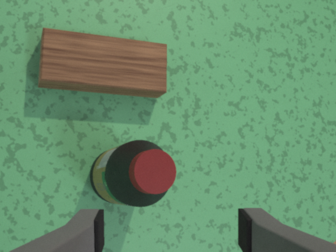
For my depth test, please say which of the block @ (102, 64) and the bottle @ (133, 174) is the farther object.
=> Farther: the block
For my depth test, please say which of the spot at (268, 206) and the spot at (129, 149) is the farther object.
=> Farther: the spot at (268, 206)
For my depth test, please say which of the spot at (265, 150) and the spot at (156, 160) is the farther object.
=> Farther: the spot at (265, 150)
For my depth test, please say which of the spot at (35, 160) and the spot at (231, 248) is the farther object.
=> Farther: the spot at (231, 248)
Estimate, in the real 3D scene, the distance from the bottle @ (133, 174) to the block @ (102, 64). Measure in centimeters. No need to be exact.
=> Just about 12 cm.
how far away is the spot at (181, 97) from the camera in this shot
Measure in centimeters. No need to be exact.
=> About 41 cm.
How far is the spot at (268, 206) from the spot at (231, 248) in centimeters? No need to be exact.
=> Looks like 6 cm.
